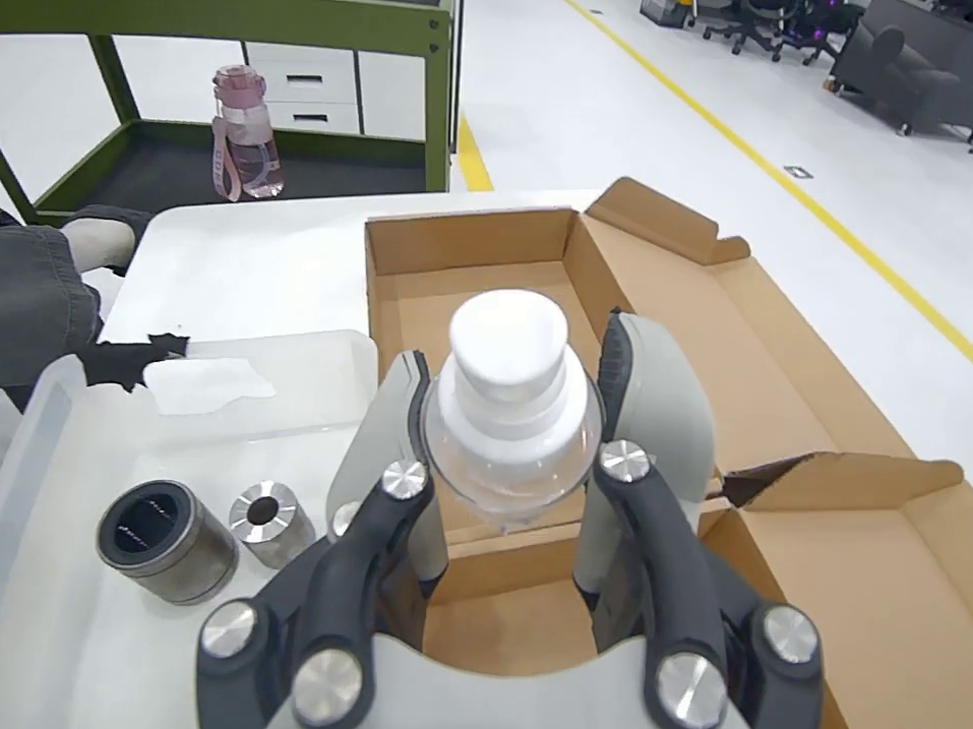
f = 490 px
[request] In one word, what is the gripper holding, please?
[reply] Bottle
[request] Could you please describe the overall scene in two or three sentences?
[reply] A gripper is working above a white table in a large indoor space with a pale floor marked by yellow lines. On the table are brown cardboard boxes and a pale plastic tub with metal cylindrical parts in it. Behind the table is a green-framed cart with a pink bottle on its shelf, and there are dark chairs in the background.
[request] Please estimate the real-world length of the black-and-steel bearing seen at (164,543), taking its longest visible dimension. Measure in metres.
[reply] roughly 0.080 meters
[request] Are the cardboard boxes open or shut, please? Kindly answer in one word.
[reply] Open
